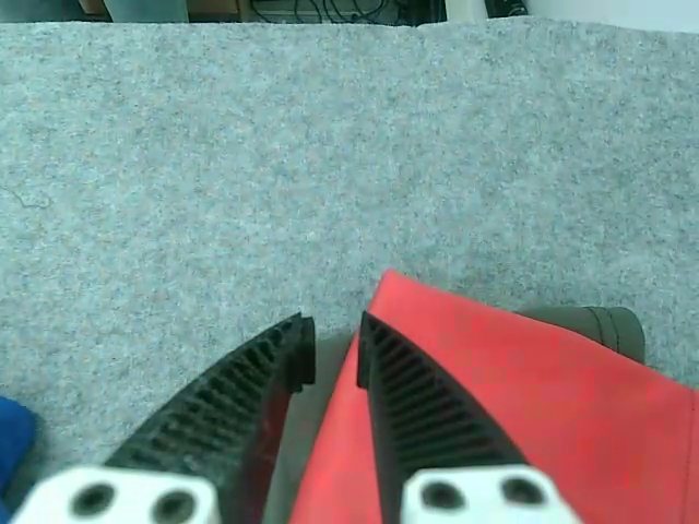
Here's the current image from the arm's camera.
> Which of the surface at (292, 156) and the surface at (650, 495) is the camera farther from?
surface at (292, 156)
> From where this photo was taken, how far away is the surface at (215, 116) (cm)? Round it. Number only.
28
> How far away does the surface at (257, 317) sit from the point where this was shot (cm)? Round it. Number only.
25
> Which one is less deep in the scene, the surface at (186, 428) or the surface at (353, 359)?
surface at (186, 428)
